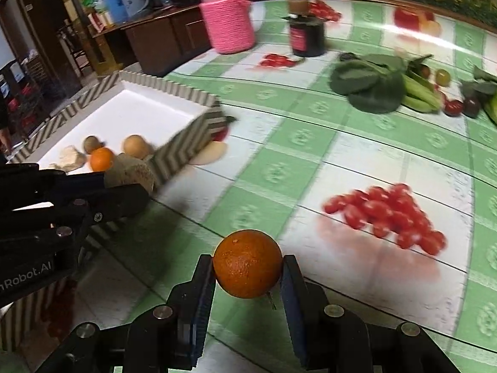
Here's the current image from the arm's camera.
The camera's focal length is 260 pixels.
Q: Estimate how far the round brown fruit @ (247, 260) lies from the box @ (128, 97) in the physical scene.
A: 69.9 centimeters
B: 16.2 centimeters
C: 7.8 centimeters
D: 33.7 centimeters
A: D
Q: Determine whether the round brown fruit @ (247, 260) is narrower than 5 centimeters.
A: Yes
B: No
A: A
Q: Could you figure out which of the round brown fruit @ (247, 260) and the box @ (128, 97) is farther away?
A: the box
B: the round brown fruit
A: A
